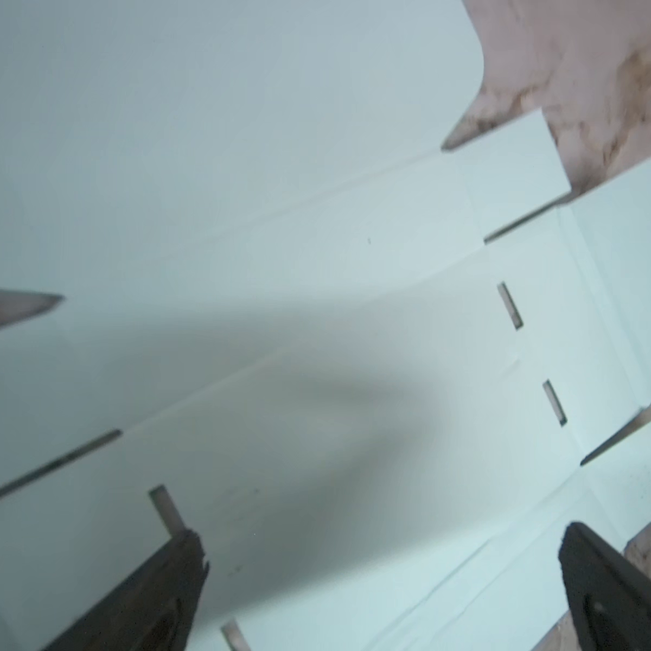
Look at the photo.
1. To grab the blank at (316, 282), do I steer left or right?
That's left.
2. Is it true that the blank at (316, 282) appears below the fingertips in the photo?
No.
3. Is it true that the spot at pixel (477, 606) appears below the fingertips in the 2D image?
Yes.
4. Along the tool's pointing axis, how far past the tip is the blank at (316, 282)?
Something like 6.7 cm.
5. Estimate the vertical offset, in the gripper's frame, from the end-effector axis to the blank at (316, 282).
Move 4.6 cm up.
